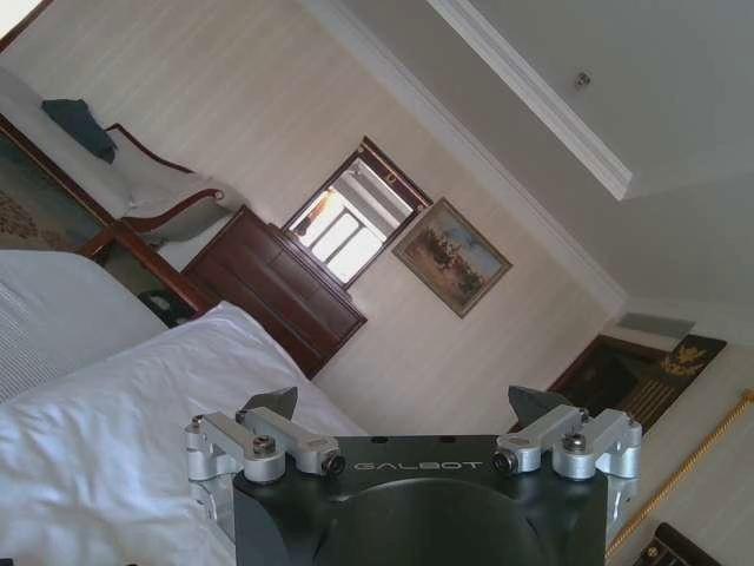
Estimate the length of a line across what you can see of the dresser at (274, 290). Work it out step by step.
Physical size ≈ 113.3 cm
Endpoints: (216, 237), (338, 349)
Apparent size = √((338 − 216)² + (349 − 237)²) = 166 px
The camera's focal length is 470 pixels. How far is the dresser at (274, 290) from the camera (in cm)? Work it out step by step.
Depth = focal length × physical size / apparent size = 470 × 113.3 / 166 = 320.8 cm
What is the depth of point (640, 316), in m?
3.584
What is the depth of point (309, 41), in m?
3.554
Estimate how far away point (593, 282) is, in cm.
387.5
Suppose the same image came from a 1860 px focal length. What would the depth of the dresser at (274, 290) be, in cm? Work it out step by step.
Depth = focal length × physical size / apparent size = 1860 × 113.3 / 166 = 1269.5 cm
